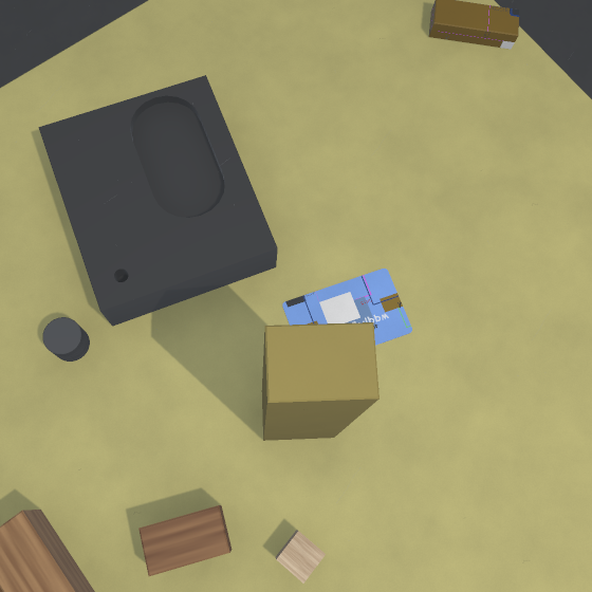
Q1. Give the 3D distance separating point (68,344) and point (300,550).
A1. 21cm

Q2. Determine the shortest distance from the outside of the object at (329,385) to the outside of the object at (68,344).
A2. 13cm

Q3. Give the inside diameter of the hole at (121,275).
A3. 1cm

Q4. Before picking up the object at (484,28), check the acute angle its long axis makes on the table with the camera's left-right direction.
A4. 8 deg

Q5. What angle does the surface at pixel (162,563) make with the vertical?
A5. 89 deg

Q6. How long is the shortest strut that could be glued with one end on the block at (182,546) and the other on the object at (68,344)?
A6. 13cm

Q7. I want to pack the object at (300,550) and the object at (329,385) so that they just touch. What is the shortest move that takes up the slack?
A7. 6cm

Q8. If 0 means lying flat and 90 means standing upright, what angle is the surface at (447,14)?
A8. 0 deg

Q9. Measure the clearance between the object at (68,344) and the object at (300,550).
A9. 20cm

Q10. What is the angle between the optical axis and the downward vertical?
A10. 17 deg

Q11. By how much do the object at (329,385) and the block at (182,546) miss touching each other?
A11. 5cm

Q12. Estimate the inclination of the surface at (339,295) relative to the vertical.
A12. 90 deg

